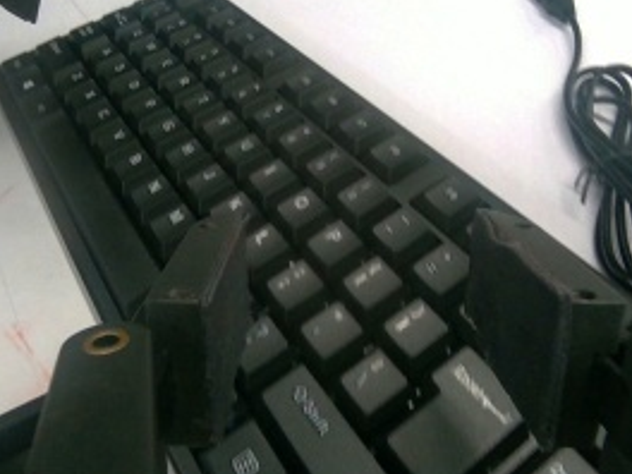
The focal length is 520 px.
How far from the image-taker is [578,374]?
73mm

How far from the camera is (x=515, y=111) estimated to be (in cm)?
22.8

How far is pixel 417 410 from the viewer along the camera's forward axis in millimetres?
133

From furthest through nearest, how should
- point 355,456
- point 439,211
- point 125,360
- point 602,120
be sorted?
1. point 602,120
2. point 439,211
3. point 355,456
4. point 125,360

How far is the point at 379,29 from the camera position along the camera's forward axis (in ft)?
0.910

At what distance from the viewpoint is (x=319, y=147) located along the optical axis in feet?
0.638

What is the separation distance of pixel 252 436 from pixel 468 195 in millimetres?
99

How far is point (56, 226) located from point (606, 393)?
20.4cm

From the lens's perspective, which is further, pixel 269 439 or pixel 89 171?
pixel 89 171

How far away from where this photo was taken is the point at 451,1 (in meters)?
0.289

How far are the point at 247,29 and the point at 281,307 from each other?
0.522 feet

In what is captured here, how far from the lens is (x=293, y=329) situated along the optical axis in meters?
0.154

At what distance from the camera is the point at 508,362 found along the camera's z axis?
0.088m

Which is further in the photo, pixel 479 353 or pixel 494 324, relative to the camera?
pixel 479 353

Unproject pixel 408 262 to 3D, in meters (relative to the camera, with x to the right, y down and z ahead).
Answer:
(0.028, 0.008, 0.160)

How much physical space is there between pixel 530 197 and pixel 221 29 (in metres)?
0.165

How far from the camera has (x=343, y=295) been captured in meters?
0.157

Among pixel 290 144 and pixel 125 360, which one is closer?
pixel 125 360

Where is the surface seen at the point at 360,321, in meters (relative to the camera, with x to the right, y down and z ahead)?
(0.013, 0.025, 0.153)

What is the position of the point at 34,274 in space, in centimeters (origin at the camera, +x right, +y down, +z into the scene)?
(-10.7, 1.4, 19.8)

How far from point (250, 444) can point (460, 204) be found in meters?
0.095

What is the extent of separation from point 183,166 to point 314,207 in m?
0.057

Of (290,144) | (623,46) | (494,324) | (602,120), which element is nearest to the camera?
(494,324)
